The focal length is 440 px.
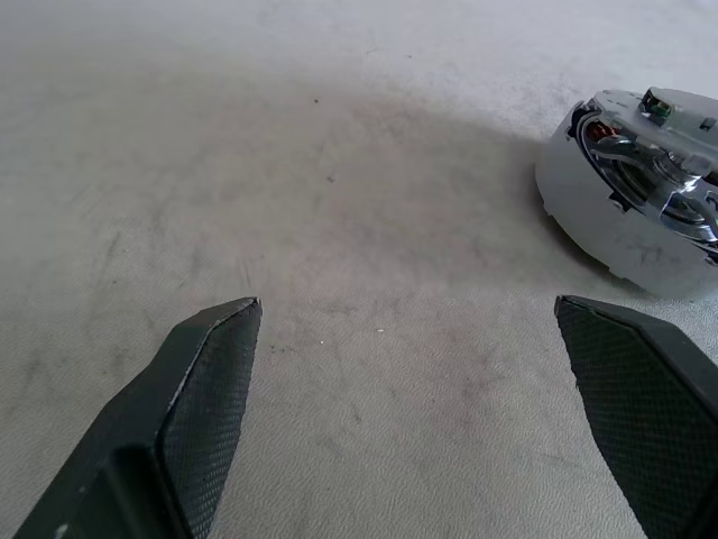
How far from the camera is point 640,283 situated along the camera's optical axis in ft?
0.491

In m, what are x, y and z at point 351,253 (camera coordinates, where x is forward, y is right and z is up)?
(0.135, -0.002, 0.006)

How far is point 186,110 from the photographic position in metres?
0.159

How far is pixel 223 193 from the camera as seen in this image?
138 millimetres

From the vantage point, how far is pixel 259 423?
0.096 meters

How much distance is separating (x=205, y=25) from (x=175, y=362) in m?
0.185

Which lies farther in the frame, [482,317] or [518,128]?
[518,128]

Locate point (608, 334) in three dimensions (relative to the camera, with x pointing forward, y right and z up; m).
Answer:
(0.081, 0.047, -0.012)

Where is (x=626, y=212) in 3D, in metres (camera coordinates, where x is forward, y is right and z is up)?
(0.140, 0.087, 0.019)

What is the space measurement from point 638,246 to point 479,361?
7.0 centimetres

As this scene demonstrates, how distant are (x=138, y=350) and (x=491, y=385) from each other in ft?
0.292

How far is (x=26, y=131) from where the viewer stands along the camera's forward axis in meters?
0.136

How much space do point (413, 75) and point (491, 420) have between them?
0.555ft

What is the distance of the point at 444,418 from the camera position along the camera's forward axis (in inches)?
4.27

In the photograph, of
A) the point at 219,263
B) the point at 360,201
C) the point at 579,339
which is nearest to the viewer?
the point at 579,339

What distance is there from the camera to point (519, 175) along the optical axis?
18.5cm

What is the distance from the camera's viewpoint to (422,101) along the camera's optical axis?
0.201 m

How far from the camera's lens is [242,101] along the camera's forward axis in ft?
0.555

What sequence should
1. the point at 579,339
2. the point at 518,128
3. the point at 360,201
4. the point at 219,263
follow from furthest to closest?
1. the point at 518,128
2. the point at 360,201
3. the point at 219,263
4. the point at 579,339

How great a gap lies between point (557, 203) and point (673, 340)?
9.9 centimetres

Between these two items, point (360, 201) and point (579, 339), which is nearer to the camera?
point (579, 339)

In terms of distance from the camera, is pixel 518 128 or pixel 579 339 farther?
pixel 518 128

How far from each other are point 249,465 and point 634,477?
0.071 meters
